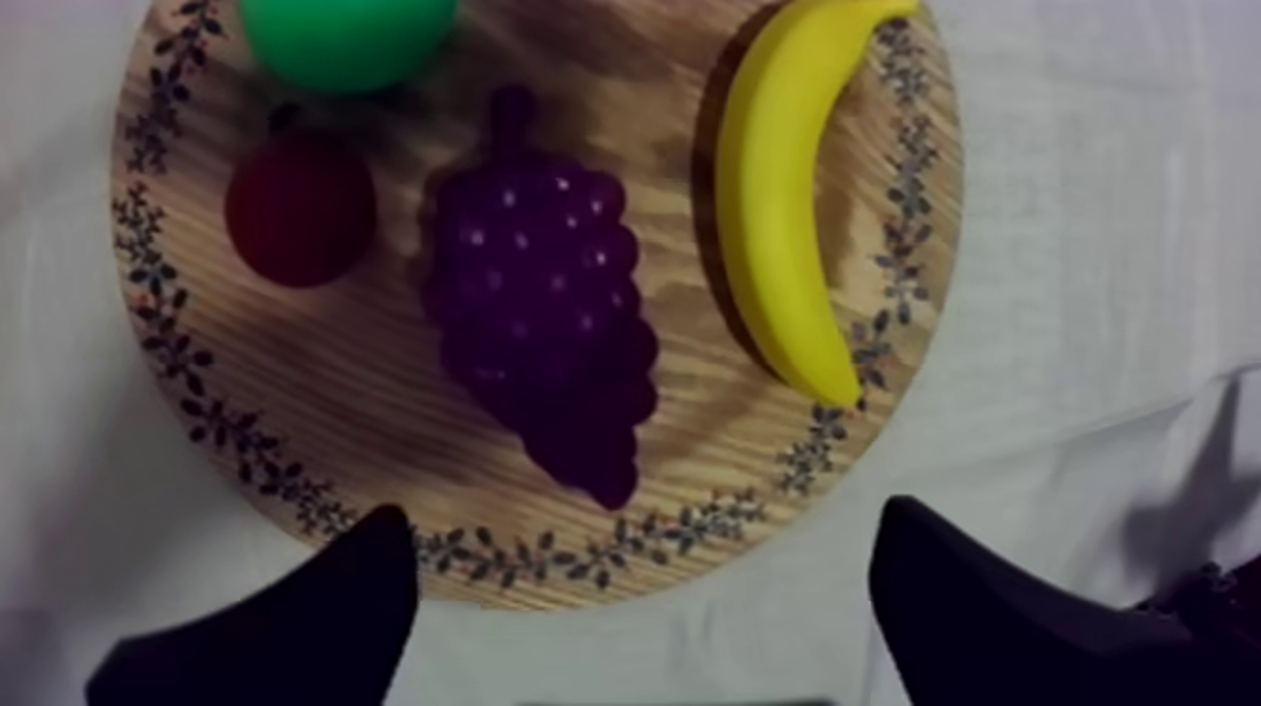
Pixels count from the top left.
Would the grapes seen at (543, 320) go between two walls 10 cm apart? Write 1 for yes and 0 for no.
1
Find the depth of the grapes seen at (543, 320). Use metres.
0.207 m
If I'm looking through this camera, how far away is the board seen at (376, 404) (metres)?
0.256 m
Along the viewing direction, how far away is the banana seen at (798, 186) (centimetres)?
22.6 cm
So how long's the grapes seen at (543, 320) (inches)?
5.0 in
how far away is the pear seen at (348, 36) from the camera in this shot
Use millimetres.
176 mm
